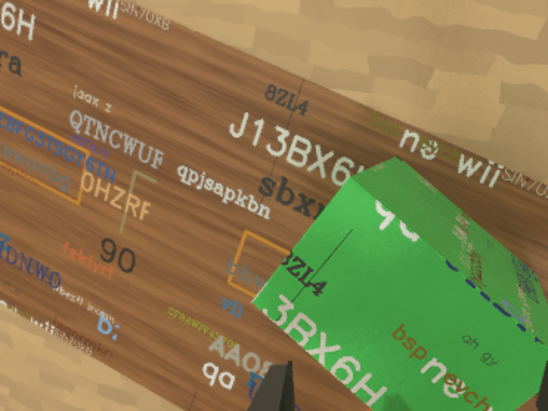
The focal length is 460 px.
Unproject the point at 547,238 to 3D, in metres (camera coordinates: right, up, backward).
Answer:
(0.137, -0.016, -0.212)

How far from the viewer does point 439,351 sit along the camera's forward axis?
147 millimetres

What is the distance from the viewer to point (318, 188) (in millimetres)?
259

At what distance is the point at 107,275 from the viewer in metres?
0.334

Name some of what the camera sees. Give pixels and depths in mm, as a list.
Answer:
- box (415,311): 149 mm

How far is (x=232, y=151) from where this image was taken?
0.277 metres

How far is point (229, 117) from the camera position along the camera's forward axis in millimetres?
274

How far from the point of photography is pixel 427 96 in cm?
22.8

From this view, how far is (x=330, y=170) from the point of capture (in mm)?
254

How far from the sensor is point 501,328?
137mm

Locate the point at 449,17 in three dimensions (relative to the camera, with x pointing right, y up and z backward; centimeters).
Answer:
(8.5, 9.1, -21.8)
